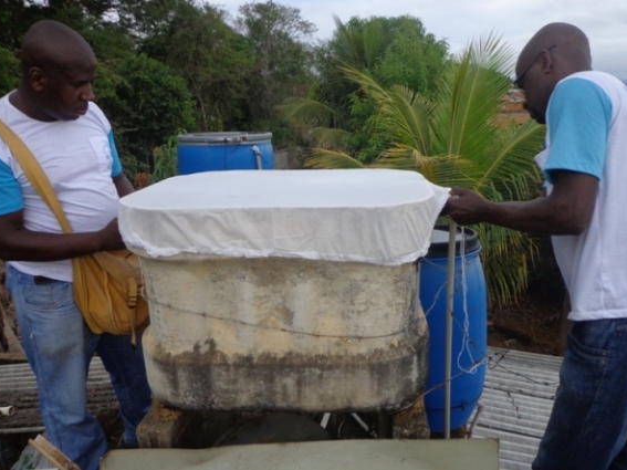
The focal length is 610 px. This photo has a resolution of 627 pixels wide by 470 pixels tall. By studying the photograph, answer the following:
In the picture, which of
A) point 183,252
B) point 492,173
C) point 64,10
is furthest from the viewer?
point 64,10

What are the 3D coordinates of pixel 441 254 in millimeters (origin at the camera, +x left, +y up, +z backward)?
(-503, -78, -2381)

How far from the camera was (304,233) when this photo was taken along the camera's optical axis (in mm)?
1729

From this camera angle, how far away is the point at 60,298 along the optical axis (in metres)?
2.14

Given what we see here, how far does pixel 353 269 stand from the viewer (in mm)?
1769

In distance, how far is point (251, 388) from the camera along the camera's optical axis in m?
1.88

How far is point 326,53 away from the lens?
596 inches

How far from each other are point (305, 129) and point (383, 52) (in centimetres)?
377

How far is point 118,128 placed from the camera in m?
12.5

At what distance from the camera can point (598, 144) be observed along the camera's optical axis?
1691 mm

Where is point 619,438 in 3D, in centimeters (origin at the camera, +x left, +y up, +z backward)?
(-96, -64, -189)

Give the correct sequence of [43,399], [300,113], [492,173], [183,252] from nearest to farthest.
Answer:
[183,252], [43,399], [492,173], [300,113]

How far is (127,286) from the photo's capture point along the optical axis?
216 centimetres

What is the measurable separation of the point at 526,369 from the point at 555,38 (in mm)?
2909

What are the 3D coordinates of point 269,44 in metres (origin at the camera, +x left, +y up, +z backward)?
(1.45, 6.24, -20.01)

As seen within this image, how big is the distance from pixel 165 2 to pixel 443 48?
275 inches

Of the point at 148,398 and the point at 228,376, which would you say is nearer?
the point at 228,376

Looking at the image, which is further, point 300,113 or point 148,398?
point 300,113

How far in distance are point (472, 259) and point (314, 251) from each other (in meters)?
0.99

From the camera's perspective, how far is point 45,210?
6.87ft

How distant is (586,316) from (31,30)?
79.8 inches

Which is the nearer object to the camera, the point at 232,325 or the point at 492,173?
the point at 232,325

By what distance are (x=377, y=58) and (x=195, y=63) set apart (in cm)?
530
